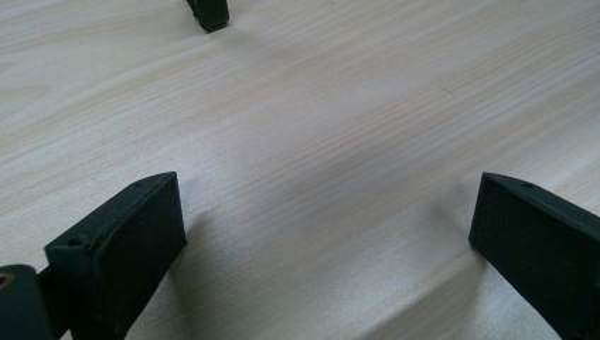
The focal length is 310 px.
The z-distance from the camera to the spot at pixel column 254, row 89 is 5 inches.
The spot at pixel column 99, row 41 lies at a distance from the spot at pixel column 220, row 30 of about 2 inches.
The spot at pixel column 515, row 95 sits 5 inches from the camera.
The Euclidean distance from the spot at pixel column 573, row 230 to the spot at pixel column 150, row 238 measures 3 inches.
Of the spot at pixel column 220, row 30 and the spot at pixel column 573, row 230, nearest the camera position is the spot at pixel column 573, row 230.
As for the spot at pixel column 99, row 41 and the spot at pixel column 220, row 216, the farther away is the spot at pixel column 99, row 41.
